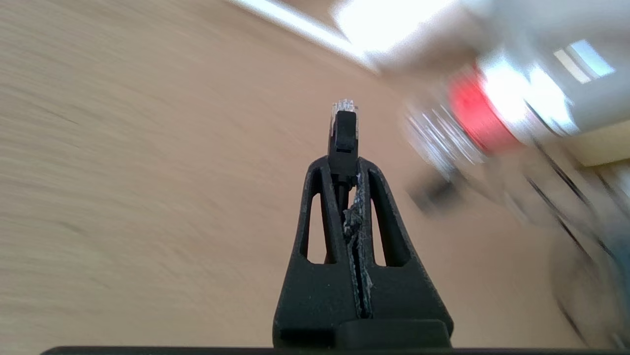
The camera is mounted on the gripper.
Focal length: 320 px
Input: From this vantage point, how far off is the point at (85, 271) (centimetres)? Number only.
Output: 16.6
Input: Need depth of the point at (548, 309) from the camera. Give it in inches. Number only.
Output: 13.7
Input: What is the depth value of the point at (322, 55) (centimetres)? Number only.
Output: 30.7
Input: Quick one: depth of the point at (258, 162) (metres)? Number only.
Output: 0.229
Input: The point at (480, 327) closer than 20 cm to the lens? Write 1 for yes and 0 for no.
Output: 0
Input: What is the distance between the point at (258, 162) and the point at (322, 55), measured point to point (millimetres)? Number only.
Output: 141
